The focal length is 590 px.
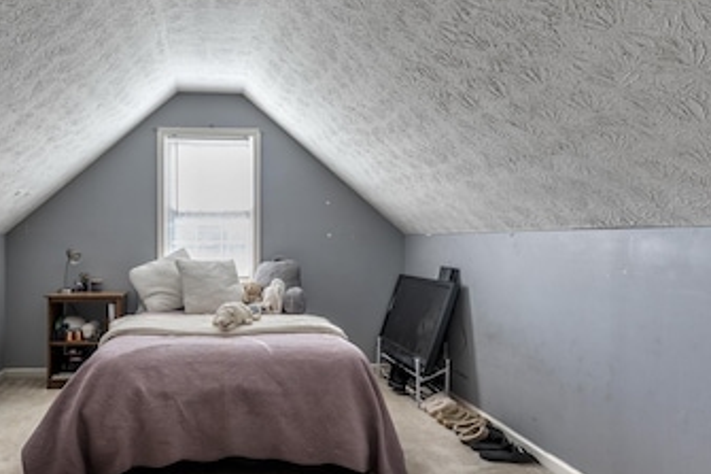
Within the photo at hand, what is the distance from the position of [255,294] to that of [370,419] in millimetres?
1879

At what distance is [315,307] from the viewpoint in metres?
4.86

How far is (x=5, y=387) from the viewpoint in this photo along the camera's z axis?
396 cm

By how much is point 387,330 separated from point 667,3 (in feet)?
11.7

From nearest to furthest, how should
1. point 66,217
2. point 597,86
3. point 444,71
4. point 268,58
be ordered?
point 597,86, point 444,71, point 268,58, point 66,217

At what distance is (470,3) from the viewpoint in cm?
174

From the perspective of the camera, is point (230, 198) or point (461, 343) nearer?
point (461, 343)

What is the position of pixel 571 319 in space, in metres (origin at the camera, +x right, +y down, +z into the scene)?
(0.95, 0.38, 2.88)

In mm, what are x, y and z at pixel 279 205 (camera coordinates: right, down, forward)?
(-662, -261, 4846)

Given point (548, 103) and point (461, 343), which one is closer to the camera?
point (548, 103)

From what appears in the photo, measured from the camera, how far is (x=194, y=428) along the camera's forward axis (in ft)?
8.07

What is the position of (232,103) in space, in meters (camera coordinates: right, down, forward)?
(-1.04, -1.10, 4.77)

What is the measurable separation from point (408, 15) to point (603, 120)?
26.3 inches

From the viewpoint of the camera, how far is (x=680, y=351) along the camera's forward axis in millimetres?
2252

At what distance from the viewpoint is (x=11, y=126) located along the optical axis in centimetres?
260

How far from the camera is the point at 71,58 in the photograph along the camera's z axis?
2.44m

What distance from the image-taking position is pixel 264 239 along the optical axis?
190 inches

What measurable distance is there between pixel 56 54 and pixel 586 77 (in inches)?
77.0

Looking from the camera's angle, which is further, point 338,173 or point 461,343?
point 338,173

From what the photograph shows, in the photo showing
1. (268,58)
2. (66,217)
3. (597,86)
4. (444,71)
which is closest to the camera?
(597,86)

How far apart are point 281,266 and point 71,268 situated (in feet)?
5.60

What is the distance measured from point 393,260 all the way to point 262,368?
2.62 m

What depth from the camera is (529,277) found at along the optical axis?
3248 mm
